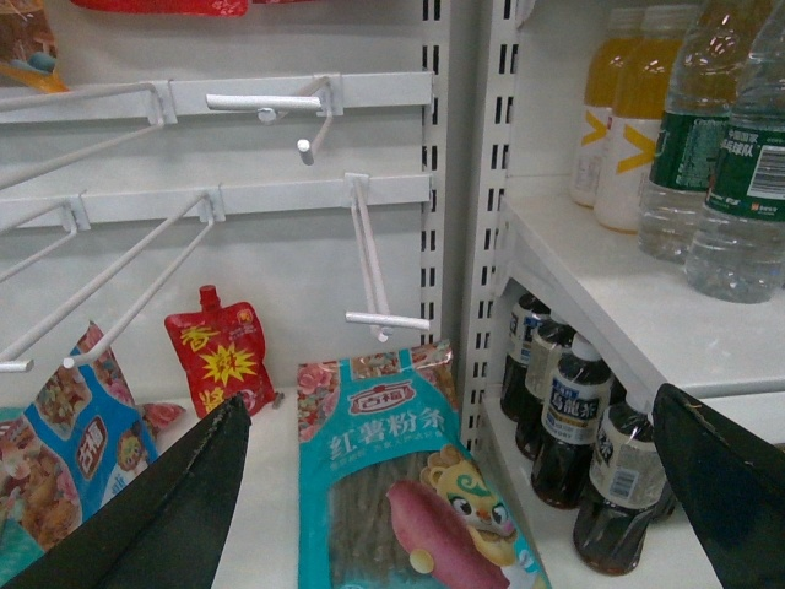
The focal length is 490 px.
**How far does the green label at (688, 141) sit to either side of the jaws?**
Right 205 millimeters.

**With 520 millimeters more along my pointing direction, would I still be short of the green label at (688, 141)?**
Nope.

